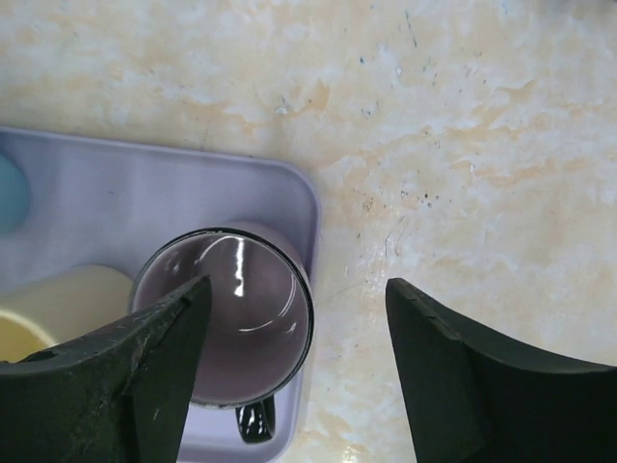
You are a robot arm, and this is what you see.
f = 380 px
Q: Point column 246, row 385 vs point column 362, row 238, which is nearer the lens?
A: point column 246, row 385
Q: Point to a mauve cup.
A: column 231, row 318
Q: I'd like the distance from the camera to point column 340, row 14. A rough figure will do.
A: 249 mm
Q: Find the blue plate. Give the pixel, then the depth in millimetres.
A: not found
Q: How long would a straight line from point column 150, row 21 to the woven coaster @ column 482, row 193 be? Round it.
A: woven coaster not visible
